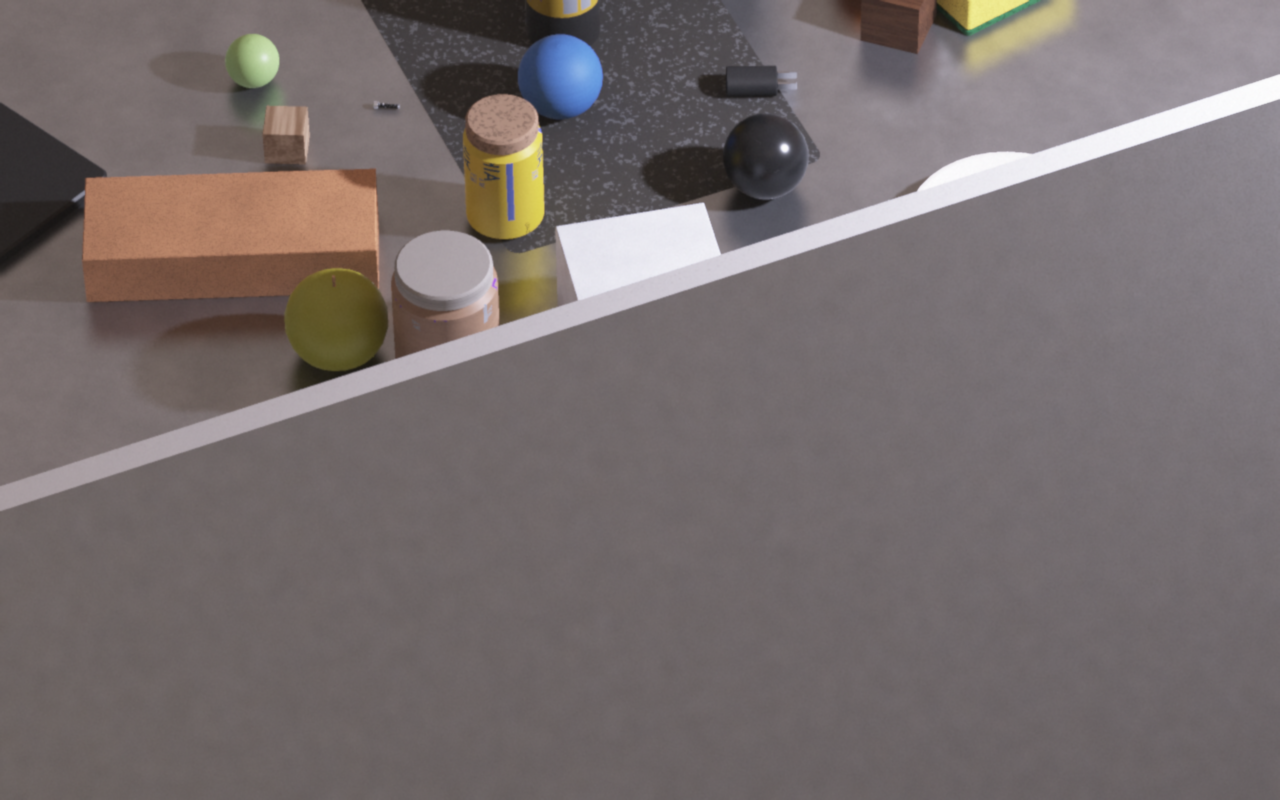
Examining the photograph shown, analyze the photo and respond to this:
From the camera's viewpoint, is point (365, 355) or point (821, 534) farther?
point (365, 355)

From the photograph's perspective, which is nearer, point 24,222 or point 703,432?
point 703,432

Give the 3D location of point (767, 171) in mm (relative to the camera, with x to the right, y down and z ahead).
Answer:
(98, -176, 4235)

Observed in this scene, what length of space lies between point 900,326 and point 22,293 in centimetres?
83.3

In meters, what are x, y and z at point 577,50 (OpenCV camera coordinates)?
(-0.049, -0.274, 4.306)

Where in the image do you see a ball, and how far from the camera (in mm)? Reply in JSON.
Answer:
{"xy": [252, 60], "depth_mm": 4341}

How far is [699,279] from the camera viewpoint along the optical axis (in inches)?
141.14

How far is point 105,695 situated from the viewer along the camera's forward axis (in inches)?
142.26

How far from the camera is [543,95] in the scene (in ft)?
14.116

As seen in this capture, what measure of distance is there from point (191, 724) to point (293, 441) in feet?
0.835

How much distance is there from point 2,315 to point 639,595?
0.676m

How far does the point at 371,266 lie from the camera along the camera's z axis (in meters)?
4.193

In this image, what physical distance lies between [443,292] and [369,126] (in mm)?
323

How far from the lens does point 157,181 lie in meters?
4.233

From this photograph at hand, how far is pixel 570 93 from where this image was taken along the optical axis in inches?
169.29

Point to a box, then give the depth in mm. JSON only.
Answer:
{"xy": [226, 233], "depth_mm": 4194}

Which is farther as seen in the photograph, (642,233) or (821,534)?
(642,233)

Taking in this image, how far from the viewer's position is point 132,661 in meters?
3.601

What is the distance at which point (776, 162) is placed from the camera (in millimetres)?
4234
